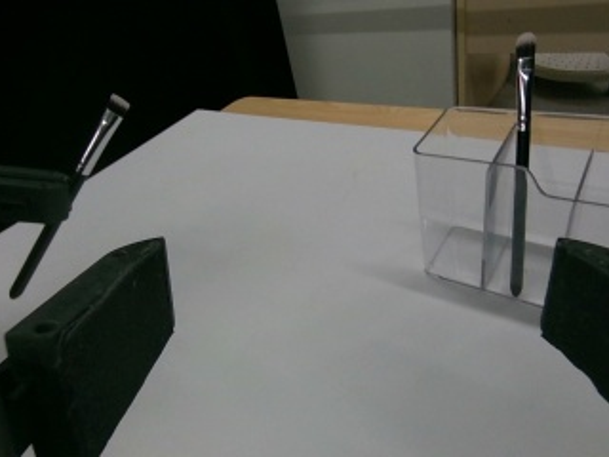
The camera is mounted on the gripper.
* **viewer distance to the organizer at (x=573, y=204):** 19 centimetres
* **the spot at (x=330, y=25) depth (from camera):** 159 centimetres
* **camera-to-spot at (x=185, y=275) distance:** 36 centimetres
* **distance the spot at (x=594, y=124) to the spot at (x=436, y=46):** 135 centimetres
